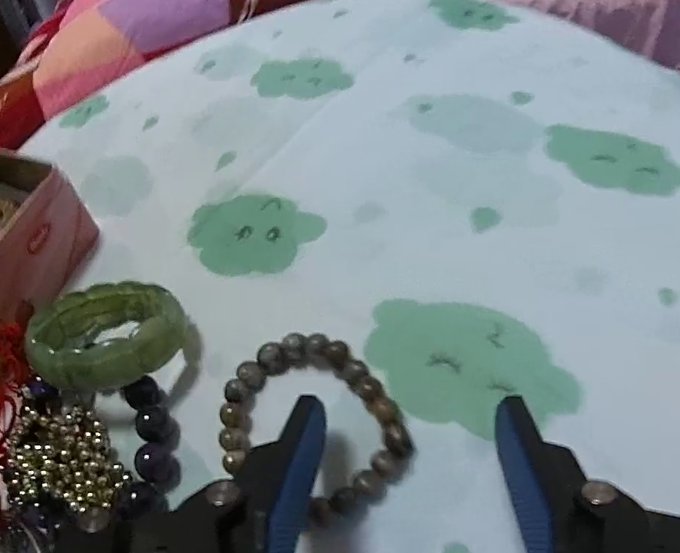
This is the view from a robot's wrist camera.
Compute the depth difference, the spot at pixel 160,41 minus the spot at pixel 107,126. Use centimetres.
36.8 centimeters.

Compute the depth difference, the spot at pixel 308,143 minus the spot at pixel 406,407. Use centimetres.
8.3 centimeters.

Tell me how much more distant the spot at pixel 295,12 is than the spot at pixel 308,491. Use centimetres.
22.3 centimeters farther.

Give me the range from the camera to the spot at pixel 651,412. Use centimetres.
Close to 11.0 centimeters.

